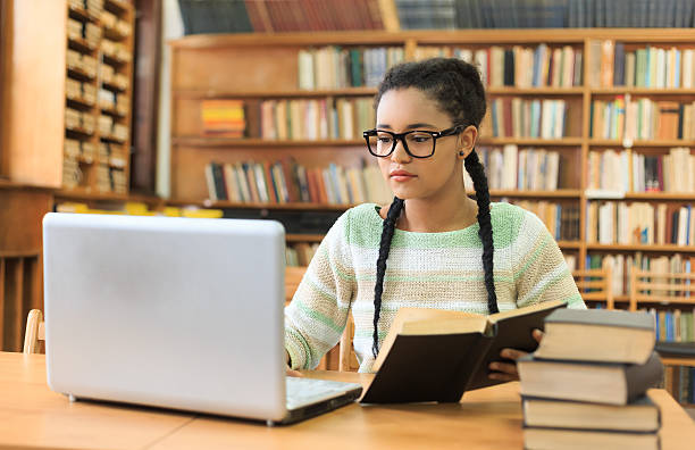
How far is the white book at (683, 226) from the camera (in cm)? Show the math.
Edge pixels: (684, 207), (681, 245)
True size ≈ 22.6 cm
Size in the image = √((684 - 681)² + (245 - 207)²) = 38 px
Focal length ≈ 790 px
Depth = focal length × true size / size in the image = 790 × 22.6 / 38 = 469.8 cm
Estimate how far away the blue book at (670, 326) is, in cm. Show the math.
Edge pixels: (669, 311), (669, 341)
True size ≈ 17.3 cm
Size in the image = 341 - 311 = 30 px
Depth = focal length × true size / size in the image = 790 × 17.3 / 30 = 455.6 cm
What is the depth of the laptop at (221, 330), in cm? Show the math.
Edge pixels: (46, 374), (361, 386)
True size ≈ 38.1 cm
Size in the image = √((361 - 46)² + (386 - 374)²) = 315 px
Depth = focal length × true size / size in the image = 790 × 38.1 / 315 = 95.6 cm
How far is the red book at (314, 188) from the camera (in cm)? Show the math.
Edge pixels: (313, 168), (315, 203)
True size ≈ 21.9 cm
Size in the image = √((315 - 313)² + (203 - 168)²) = 35 px
Depth = focal length × true size / size in the image = 790 × 21.9 / 35 = 494.3 cm
